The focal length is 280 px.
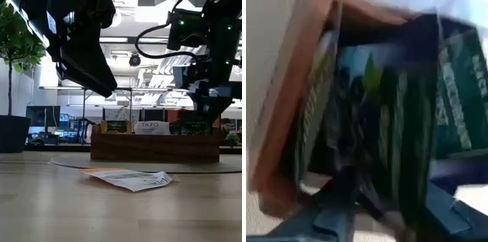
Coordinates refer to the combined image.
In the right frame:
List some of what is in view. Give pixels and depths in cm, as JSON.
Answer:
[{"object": "dark green-and-black packet", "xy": [415, 114], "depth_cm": 7.7}]

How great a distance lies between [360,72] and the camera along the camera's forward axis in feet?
0.323

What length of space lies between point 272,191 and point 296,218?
0.051 metres

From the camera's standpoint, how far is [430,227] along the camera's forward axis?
0.069 m

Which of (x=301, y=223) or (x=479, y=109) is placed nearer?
(x=301, y=223)

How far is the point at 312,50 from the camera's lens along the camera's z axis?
0.329 ft

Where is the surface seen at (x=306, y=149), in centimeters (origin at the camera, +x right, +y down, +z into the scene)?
(-2.2, 1.1, 10.1)

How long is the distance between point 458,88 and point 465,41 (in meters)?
0.016

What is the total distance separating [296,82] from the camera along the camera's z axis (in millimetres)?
101

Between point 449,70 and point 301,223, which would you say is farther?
point 449,70

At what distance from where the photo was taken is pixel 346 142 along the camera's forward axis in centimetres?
9.7

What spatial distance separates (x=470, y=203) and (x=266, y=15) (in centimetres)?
19.3

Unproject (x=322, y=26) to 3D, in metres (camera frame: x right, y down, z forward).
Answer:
(-0.016, -0.034, 0.099)

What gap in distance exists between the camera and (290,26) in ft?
0.455

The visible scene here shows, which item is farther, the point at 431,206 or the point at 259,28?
the point at 259,28

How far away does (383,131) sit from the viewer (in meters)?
0.086

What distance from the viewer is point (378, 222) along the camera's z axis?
8.6 centimetres
